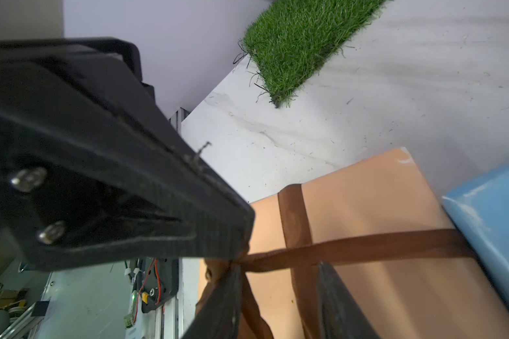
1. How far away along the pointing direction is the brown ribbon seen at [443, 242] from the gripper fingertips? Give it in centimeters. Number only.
1.7
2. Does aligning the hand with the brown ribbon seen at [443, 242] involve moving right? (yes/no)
Yes.
